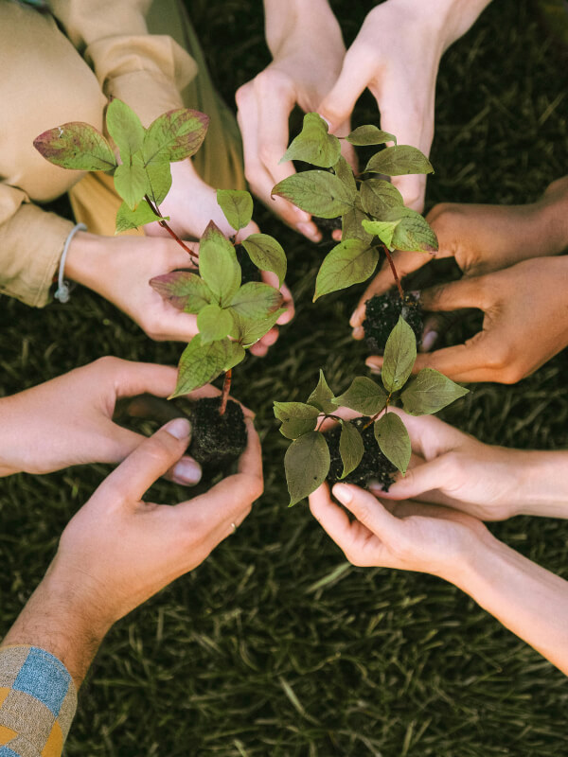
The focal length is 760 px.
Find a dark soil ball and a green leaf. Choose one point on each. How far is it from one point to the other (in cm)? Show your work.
Dark soil ball: pixel (367, 462), depth ≈ 52.9 cm
Green leaf: pixel (317, 193), depth ≈ 41.1 cm
Gap in the image plane ≈ 16.3 cm
Depth gap = 52.9 − 41.1 = 11.8 cm
Straight-line distance = √(gap in the image plane² + depth gap²) = √(16.3² + 11.8²) = 20.1 cm
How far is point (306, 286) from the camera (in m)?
0.743
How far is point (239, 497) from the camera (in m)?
0.535
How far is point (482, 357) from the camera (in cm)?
57.3
